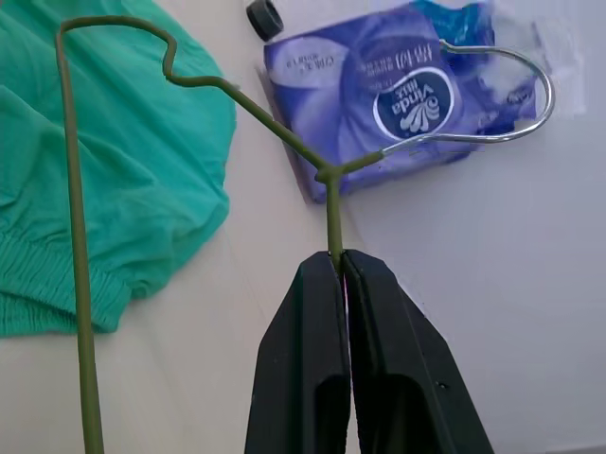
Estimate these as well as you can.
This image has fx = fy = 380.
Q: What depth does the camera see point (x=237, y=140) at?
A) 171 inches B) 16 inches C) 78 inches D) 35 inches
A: B
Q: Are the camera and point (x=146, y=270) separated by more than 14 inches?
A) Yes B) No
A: B
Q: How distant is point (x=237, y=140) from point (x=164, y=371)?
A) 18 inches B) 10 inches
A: B
